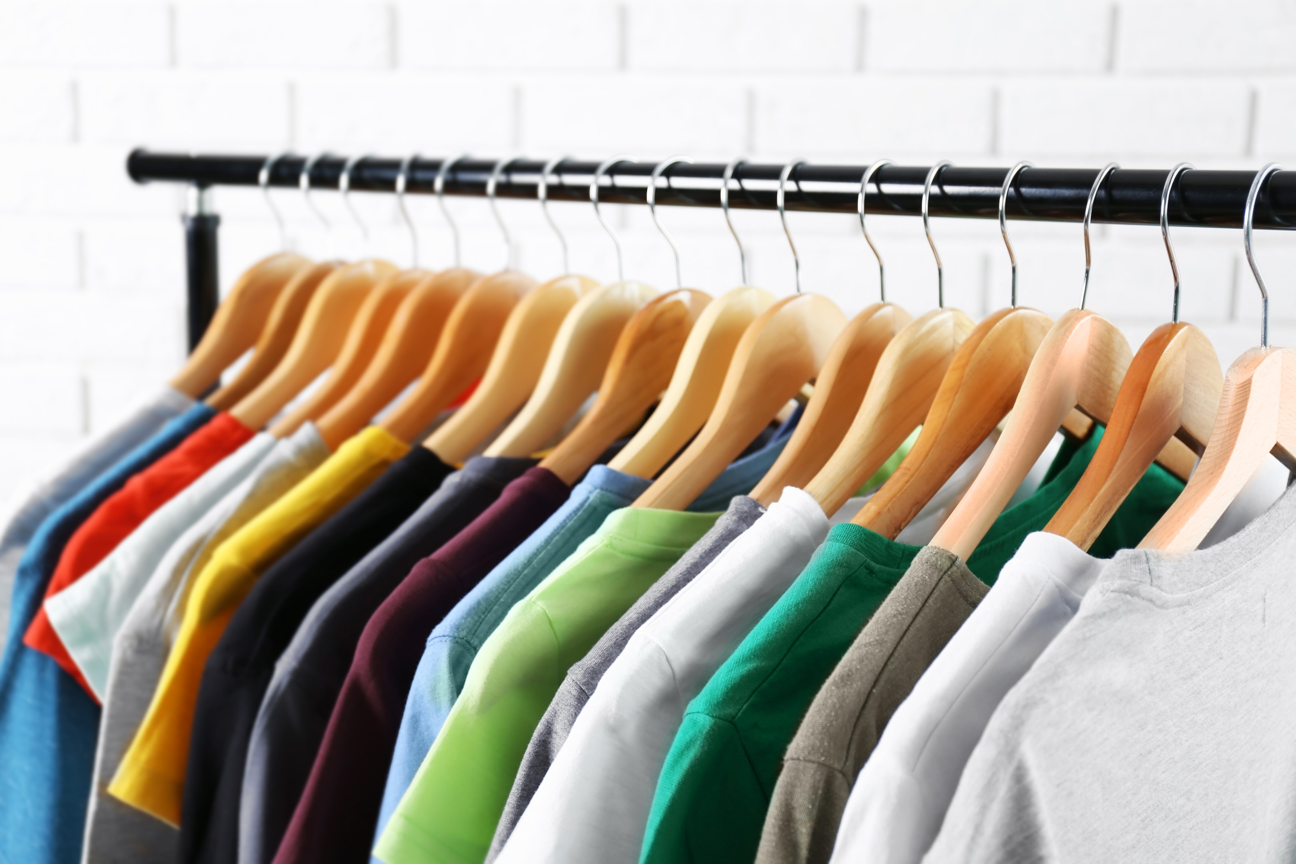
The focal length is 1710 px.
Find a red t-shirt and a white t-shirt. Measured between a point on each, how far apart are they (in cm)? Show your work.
Red t-shirt: at (131, 518), depth ≈ 139.9 cm
White t-shirt: at (136, 563), depth ≈ 134.3 cm
Gap across the image ≈ 3.8 cm
Depth gap = 139.9 - 134.3 = 5.6 cm
Straight-line distance = sqrt(gap across the image^2 + depth gap^2) = sqrt(3.8^2 + 5.6^2) = 6.8 cm
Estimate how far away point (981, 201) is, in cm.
116.5
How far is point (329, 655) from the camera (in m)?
1.193
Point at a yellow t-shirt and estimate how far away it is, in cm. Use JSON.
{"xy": [217, 609], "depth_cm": 128.4}
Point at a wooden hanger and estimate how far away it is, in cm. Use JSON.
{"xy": [836, 380], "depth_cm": 119.7}
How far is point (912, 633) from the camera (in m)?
0.983
